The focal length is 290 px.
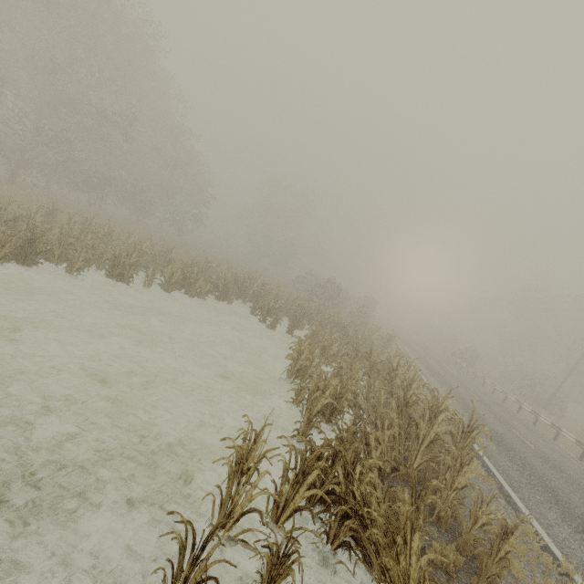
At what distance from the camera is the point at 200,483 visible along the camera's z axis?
16.9 feet

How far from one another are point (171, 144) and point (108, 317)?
87.2ft

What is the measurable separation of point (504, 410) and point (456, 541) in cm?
1703

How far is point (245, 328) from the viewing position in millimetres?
15289

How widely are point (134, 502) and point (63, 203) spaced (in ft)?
90.6

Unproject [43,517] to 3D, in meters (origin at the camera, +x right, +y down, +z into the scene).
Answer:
(-3.15, 2.86, 3.70)

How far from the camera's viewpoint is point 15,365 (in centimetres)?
602

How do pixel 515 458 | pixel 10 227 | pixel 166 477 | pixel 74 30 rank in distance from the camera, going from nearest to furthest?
pixel 166 477 → pixel 515 458 → pixel 10 227 → pixel 74 30

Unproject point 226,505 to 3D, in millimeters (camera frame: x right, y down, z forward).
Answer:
(-876, 2862, 3922)

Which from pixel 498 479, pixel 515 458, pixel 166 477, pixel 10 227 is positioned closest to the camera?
pixel 166 477

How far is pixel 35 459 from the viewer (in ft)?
14.3

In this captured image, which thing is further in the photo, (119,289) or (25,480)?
(119,289)

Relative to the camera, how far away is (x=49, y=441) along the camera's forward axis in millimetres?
4730

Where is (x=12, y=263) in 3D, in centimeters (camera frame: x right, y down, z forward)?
(-890, -92, 930)

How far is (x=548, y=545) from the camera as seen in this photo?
20.0ft

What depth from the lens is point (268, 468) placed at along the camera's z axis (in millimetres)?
6223

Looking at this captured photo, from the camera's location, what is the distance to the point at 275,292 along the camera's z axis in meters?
20.8

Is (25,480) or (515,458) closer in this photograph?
(25,480)

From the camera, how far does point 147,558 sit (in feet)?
12.3

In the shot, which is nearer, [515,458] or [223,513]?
[223,513]
